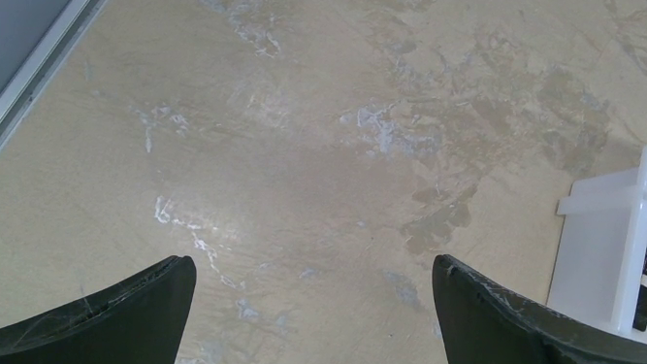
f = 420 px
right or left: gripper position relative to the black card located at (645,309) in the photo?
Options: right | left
left
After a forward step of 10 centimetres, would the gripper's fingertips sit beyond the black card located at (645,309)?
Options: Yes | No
Yes
